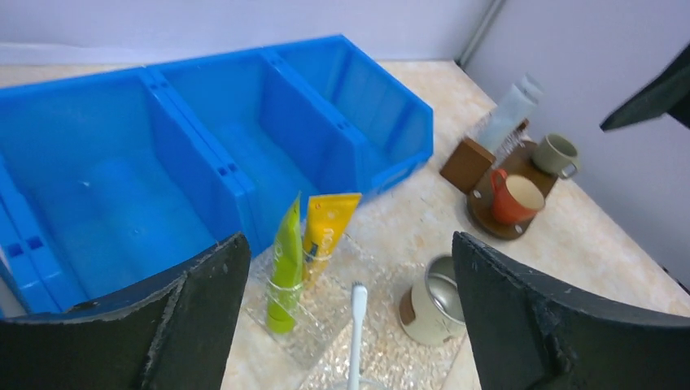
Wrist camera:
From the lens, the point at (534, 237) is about 22 in away.
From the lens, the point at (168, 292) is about 3 in away.
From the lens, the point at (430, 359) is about 15 in away.
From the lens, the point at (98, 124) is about 15 in away.
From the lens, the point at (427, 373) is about 15 in away.
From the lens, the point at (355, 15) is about 28 in away.
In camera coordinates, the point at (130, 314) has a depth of 3 in.
